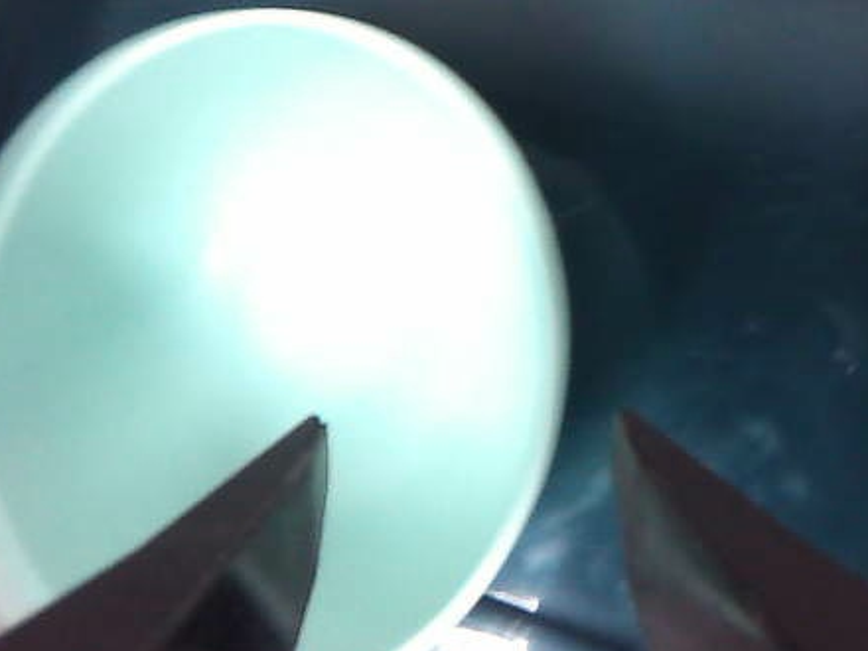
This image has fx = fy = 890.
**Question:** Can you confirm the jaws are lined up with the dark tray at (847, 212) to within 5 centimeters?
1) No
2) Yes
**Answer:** 1) No

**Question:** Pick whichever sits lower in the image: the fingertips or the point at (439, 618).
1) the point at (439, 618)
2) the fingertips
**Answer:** 1) the point at (439, 618)

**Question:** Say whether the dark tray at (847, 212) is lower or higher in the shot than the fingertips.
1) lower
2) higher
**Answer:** 2) higher

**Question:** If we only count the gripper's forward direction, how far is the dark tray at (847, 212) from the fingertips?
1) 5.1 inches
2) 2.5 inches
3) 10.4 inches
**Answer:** 2) 2.5 inches

